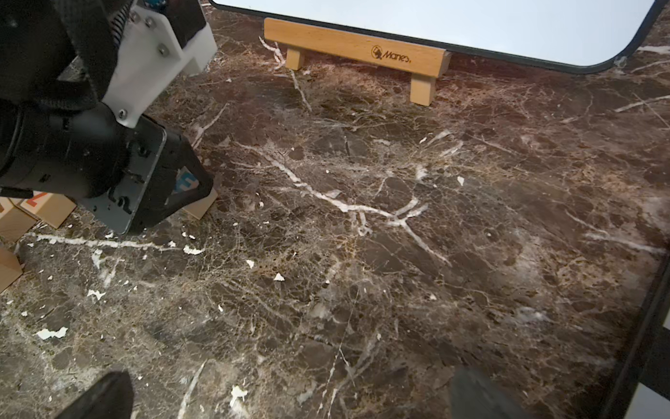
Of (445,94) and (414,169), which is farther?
(445,94)

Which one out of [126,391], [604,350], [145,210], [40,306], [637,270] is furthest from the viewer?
[40,306]

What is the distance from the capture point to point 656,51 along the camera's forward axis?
33.5 centimetres

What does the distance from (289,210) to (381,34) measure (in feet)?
0.58

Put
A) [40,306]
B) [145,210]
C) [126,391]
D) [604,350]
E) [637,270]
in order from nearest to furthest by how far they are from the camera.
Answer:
[126,391] < [145,210] < [604,350] < [637,270] < [40,306]

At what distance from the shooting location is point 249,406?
0.21m

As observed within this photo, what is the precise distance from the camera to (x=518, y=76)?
34.1cm

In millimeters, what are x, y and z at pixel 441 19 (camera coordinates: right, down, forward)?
(87, -149, 287)

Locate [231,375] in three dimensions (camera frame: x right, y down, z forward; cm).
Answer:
(-7.4, 10.9, 22.2)

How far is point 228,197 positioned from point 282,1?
0.21 metres

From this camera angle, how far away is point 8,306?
10.42 inches

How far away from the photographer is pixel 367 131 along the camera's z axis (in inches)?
12.90

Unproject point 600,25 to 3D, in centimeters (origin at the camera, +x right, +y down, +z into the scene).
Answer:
(17.5, -11.6, 24.6)

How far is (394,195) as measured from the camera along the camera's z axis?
28.6cm

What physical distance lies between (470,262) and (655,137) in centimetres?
17.6

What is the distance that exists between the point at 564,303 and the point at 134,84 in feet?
0.96

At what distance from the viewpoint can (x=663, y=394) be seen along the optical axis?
180 millimetres

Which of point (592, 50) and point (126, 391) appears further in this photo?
point (592, 50)

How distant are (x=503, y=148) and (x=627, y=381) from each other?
0.17 metres

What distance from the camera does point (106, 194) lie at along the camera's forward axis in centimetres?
17.2

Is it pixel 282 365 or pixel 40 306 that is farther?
pixel 40 306

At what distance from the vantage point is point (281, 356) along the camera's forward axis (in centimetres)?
22.6

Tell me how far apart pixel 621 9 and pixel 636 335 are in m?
0.19
